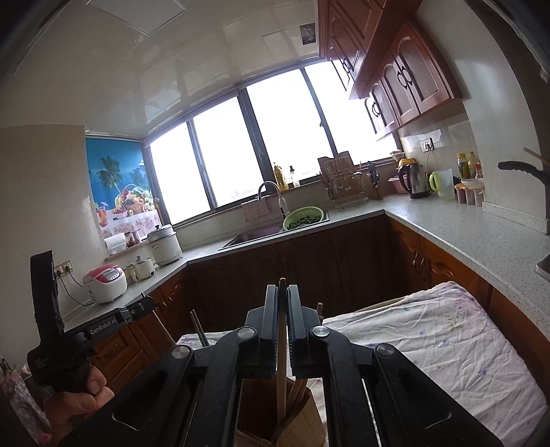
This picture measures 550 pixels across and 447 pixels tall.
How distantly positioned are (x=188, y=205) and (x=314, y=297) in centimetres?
170.2

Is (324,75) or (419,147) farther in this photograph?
(324,75)

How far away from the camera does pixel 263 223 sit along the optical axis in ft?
6.156

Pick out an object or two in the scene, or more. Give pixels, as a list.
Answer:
- wooden holder (303, 426)
- floral cloth (447, 344)
- brown wooden stick-like utensil (282, 361)

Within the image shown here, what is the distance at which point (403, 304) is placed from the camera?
412mm

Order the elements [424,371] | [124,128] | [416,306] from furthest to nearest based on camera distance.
[124,128], [416,306], [424,371]

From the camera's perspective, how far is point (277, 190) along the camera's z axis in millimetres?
1725

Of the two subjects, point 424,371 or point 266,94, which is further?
point 266,94

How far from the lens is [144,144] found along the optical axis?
6.762 feet

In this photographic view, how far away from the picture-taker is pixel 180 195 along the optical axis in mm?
2216

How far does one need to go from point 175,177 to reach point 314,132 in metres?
1.600

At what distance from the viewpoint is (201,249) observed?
1.816 meters

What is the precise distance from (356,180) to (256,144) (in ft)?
3.377

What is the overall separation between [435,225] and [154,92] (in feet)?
7.232

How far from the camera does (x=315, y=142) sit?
6.012 ft

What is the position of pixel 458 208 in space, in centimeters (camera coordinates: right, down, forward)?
(80.7, -12.3, 69.4)

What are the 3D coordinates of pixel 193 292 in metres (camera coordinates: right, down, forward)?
(-0.654, 0.429, 1.487)

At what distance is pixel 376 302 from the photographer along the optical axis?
130.4 centimetres
